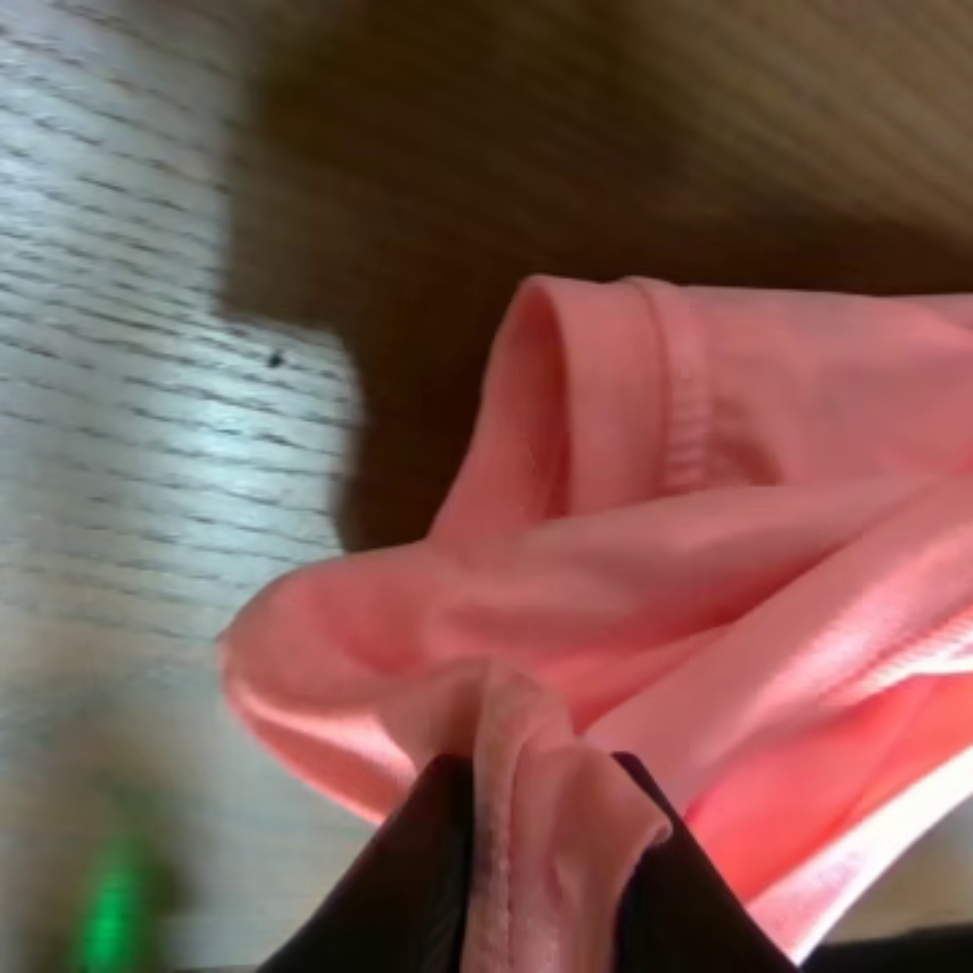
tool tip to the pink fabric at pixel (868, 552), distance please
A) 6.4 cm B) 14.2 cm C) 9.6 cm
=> A
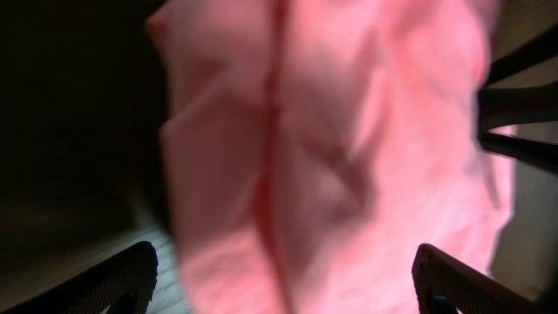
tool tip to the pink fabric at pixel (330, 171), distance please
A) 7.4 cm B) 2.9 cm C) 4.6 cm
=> C
